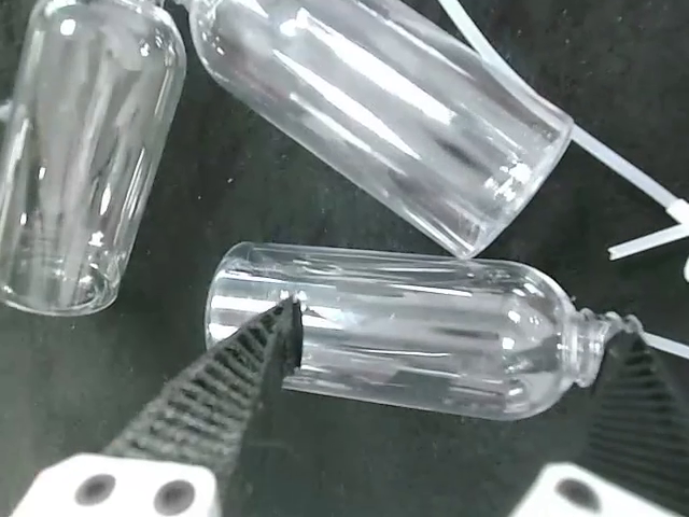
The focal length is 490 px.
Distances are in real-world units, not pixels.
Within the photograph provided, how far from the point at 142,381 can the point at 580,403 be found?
158mm

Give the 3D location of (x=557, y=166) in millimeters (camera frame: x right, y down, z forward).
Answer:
(62, -25, 140)

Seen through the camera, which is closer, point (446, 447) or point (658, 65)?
point (658, 65)

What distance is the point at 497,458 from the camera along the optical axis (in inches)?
6.43

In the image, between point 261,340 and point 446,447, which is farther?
point 446,447

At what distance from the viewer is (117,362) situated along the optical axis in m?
0.194

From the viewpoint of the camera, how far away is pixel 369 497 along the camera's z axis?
179 millimetres

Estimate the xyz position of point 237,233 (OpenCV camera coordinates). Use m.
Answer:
(-0.035, -0.007, 0.168)

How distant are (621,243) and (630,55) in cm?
5.1

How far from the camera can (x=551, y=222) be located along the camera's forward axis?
0.473 feet

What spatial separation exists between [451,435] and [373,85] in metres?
0.116

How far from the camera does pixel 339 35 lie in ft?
0.453

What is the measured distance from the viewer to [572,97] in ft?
0.447

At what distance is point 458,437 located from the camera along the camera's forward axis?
0.165m

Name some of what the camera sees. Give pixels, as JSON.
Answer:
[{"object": "clear capless bottle", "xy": [398, 329]}]

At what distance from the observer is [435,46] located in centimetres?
13.6

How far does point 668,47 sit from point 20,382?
0.261 meters

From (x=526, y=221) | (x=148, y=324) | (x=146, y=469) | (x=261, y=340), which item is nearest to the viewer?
(x=146, y=469)
